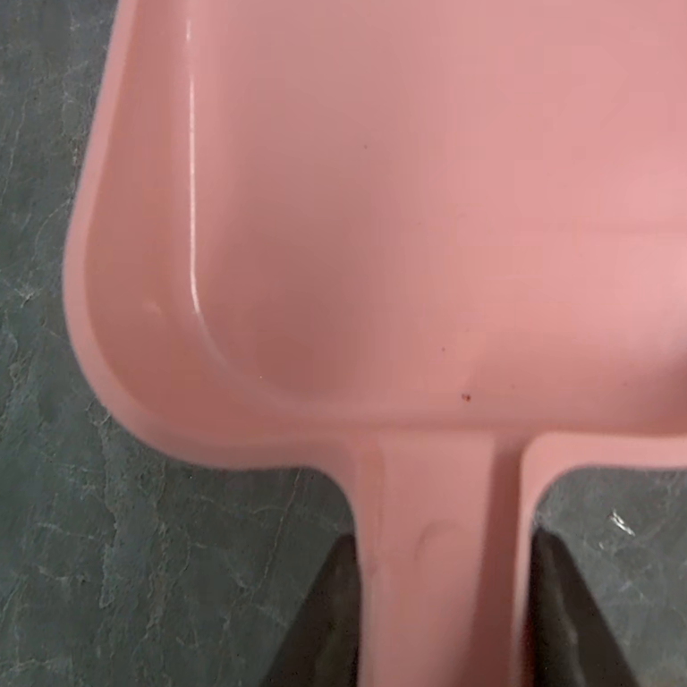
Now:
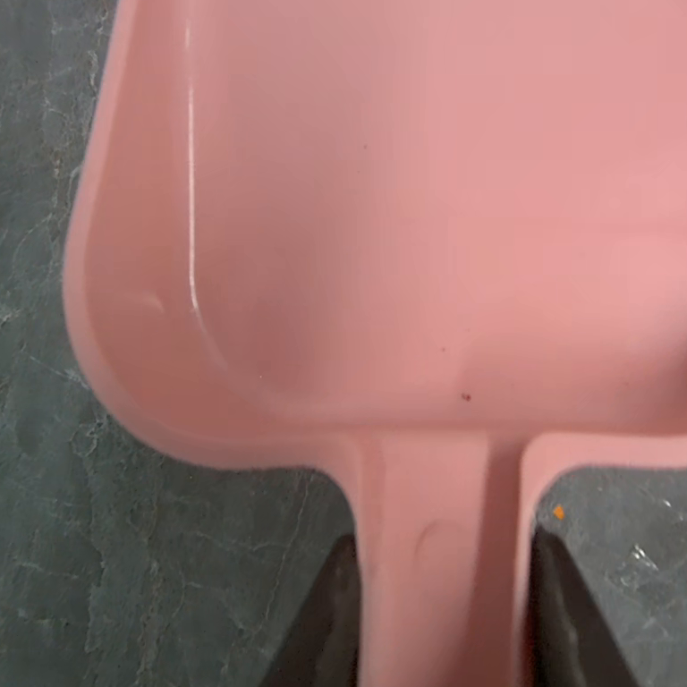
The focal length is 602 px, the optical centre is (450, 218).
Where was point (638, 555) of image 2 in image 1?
[616, 520]
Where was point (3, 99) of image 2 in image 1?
[26, 92]
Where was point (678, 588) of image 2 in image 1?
[654, 552]
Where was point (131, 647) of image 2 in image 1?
[141, 603]
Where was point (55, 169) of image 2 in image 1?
[73, 157]
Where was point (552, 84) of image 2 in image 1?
[519, 62]
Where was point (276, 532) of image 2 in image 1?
[274, 497]
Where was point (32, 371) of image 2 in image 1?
[52, 346]
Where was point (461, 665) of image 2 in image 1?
on the gripper
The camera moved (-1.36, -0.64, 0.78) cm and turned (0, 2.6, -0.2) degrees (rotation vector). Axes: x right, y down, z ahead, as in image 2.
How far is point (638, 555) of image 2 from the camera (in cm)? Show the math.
Match in image 1: (616, 520)
Lens distortion: small, but non-square pixels can throw off triangulation
Depth by eye ≈ 17.5 cm
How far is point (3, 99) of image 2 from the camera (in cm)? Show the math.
Match in image 1: (26, 92)
Lens distortion: small, but non-square pixels can throw off triangulation
Depth by eye ≈ 24.5 cm
